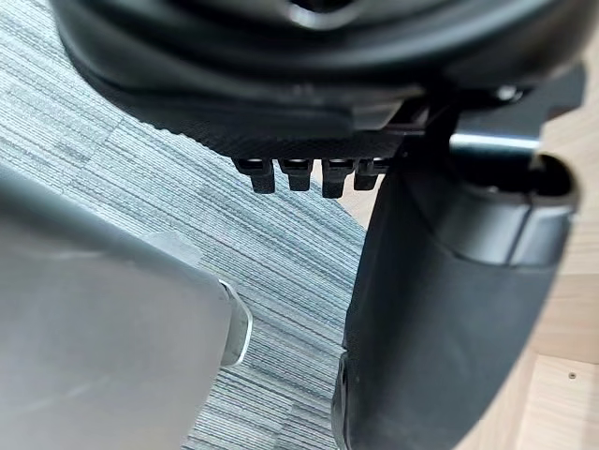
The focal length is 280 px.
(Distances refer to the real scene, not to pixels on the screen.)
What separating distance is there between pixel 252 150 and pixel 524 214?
65 millimetres

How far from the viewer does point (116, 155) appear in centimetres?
44.2

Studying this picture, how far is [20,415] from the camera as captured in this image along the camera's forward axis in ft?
0.223

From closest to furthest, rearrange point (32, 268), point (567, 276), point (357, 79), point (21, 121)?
1. point (357, 79)
2. point (32, 268)
3. point (567, 276)
4. point (21, 121)

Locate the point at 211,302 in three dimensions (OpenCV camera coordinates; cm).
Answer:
(-4.4, 2.8, 12.2)

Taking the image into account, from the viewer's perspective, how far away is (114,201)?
43.3cm

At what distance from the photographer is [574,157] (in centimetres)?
23.1

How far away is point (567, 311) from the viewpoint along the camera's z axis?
0.393 m

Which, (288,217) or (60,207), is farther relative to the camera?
(288,217)

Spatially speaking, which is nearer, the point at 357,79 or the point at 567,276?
the point at 357,79

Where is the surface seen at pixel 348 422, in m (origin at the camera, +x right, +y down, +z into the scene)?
(0.010, 0.049, 0.075)

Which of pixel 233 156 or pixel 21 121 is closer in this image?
pixel 233 156

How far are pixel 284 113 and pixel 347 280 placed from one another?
0.532m

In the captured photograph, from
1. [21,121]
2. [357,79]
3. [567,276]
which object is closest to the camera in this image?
[357,79]

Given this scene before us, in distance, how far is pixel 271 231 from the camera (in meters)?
0.521

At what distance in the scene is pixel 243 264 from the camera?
494mm

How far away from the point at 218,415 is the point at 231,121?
0.520m

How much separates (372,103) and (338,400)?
0.080 metres

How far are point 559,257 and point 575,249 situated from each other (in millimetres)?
349

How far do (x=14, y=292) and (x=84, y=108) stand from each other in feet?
1.682

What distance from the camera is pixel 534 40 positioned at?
0.040m

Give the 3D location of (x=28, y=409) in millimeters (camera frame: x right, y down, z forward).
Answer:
(-73, 44, 69)

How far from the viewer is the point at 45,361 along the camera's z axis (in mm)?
72
